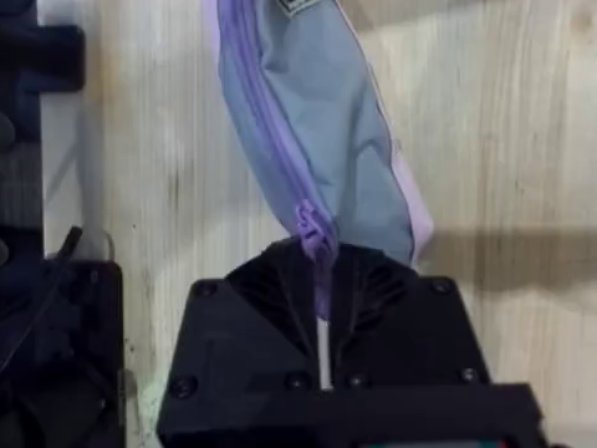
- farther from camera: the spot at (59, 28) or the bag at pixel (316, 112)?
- Given the spot at (59, 28) and the bag at pixel (316, 112), the farther one from the lens is the spot at (59, 28).
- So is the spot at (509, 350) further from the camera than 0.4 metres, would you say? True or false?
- false
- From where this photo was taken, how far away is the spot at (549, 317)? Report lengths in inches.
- From where the picture was taken, the spot at (549, 317) is about 10.1 inches away.
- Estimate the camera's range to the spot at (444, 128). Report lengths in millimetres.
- In camera coordinates, the spot at (444, 128) has a depth of 266 millimetres.
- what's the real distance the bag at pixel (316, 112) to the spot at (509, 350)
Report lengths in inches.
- Measured point to point, the bag at pixel (316, 112) and the spot at (509, 350) are 7.1 inches apart.
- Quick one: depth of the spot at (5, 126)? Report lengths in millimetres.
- Relative to the camera, the spot at (5, 126) sits at a depth of 1422 millimetres.
